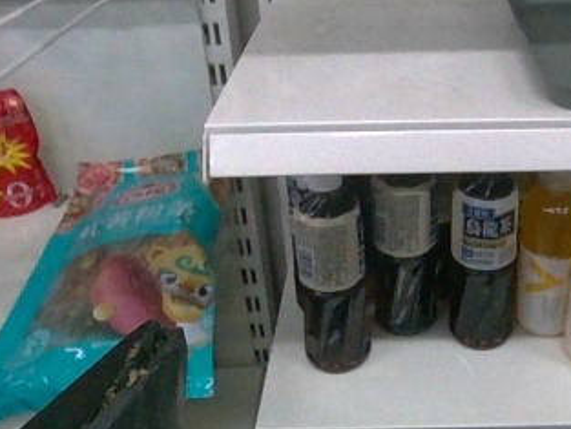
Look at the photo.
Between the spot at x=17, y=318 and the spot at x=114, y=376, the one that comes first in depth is the spot at x=114, y=376.
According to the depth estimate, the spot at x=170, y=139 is 0.926 m from the camera.
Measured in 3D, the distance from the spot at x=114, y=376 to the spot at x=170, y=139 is 0.853 m.
